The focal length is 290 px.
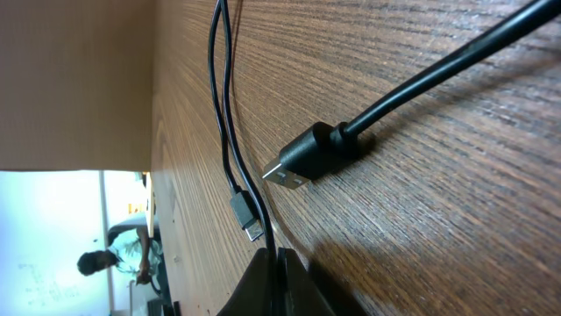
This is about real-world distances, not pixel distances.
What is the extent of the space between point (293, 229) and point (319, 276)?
0.064ft

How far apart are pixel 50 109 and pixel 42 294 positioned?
302.7 centimetres

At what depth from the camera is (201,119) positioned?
0.222 meters

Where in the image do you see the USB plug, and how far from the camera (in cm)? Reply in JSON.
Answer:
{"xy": [302, 158], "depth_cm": 7.3}

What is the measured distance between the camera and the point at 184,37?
278mm

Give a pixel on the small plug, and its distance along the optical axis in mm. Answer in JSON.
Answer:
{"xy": [247, 215], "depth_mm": 125}

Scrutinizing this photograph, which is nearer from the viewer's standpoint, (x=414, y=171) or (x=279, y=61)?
(x=414, y=171)

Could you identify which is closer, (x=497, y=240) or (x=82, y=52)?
(x=497, y=240)

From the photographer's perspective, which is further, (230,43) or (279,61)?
(230,43)

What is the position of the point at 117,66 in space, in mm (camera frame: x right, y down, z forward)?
(-311, -175, 546)

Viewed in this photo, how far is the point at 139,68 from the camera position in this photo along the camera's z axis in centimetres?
56.4

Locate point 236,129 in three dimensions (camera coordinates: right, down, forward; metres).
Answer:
(-0.022, -0.015, 0.153)

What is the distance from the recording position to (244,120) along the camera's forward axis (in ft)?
0.468

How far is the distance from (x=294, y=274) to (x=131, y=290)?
3364 mm

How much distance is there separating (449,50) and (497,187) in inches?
1.03

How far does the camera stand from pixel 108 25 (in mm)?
509

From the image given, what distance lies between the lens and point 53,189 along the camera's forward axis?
236.0cm

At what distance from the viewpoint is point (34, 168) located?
22.39 inches

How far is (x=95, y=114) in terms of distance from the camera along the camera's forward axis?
0.570 m
